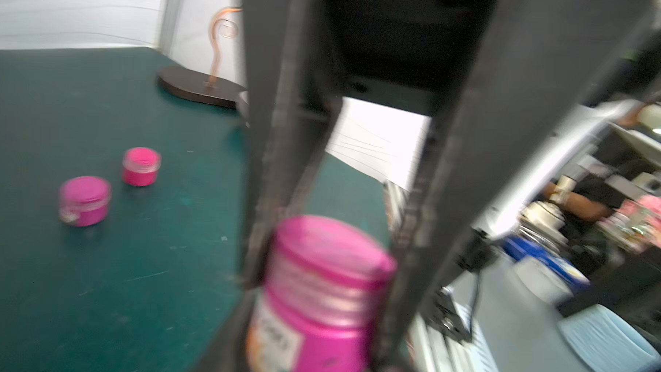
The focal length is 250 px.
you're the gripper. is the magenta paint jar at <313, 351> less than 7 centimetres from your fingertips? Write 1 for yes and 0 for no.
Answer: 1
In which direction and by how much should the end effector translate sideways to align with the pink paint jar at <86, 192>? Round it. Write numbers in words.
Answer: Left twenty centimetres.
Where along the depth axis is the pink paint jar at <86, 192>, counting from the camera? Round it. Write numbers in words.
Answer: Twenty-three centimetres.
